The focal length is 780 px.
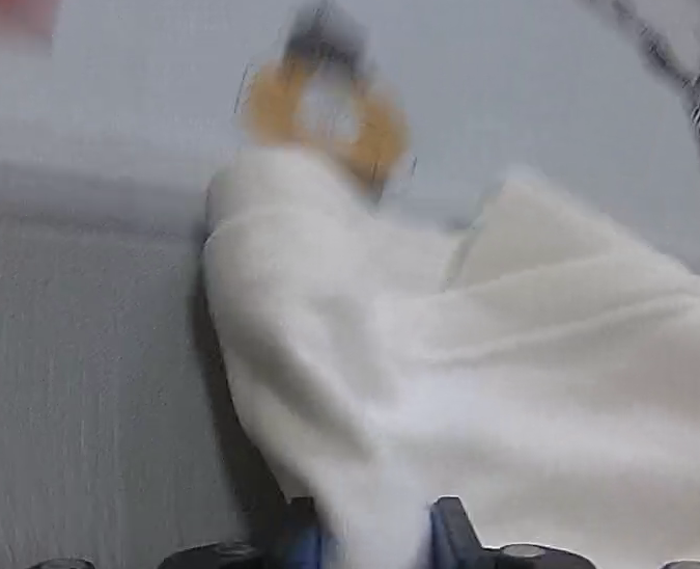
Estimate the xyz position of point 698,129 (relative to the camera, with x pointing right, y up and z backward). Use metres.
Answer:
(0.178, 0.082, -0.364)

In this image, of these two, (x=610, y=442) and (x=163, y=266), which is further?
(x=163, y=266)

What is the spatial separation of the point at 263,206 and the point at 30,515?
0.089m

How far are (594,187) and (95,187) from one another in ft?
0.641

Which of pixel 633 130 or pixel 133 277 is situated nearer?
pixel 133 277

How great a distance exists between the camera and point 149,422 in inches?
7.29

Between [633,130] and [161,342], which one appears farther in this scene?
[633,130]

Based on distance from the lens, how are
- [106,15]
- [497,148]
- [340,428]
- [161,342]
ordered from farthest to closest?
1. [497,148]
2. [106,15]
3. [161,342]
4. [340,428]

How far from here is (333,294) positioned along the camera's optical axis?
6.41 inches

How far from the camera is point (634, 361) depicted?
17.7 centimetres

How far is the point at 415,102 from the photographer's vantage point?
27.5 centimetres

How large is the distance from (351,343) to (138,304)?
6.7cm

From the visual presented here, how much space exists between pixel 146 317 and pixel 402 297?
69 millimetres

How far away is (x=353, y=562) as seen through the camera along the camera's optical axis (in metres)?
0.136

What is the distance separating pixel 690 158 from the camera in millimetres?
349

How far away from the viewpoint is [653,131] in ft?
1.125

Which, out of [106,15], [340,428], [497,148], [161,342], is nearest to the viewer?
[340,428]

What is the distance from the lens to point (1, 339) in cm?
17.6

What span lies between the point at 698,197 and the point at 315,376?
0.258 m

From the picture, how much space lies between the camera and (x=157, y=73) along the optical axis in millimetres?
231

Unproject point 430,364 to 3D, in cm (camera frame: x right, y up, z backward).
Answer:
(1.8, -1.8, -16.9)

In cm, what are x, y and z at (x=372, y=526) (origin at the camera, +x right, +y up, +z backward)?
(0.4, -4.5, -14.0)

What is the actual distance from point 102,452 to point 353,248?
7.7cm
